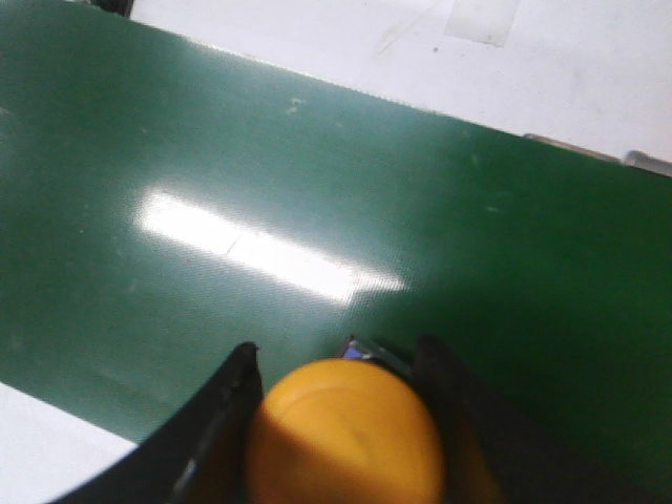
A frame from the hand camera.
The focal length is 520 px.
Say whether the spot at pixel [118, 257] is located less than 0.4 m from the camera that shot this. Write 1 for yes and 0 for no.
1
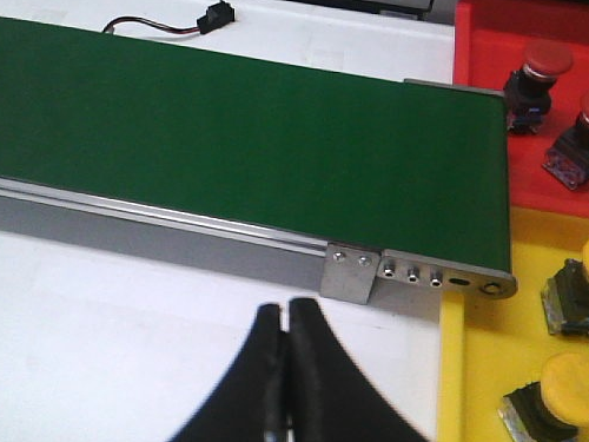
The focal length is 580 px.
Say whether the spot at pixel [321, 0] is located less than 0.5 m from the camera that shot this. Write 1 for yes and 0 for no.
0
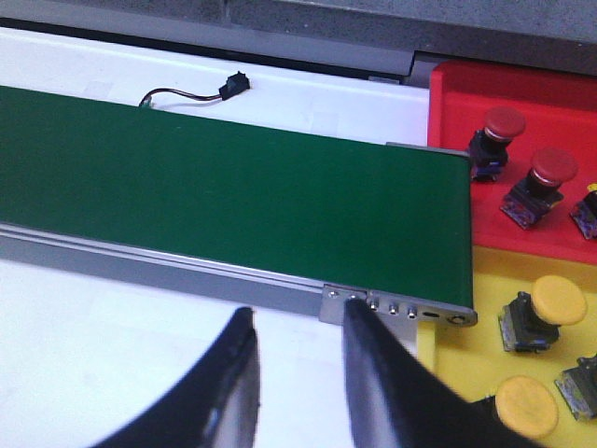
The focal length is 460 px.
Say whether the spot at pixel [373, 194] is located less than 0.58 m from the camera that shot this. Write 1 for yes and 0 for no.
1
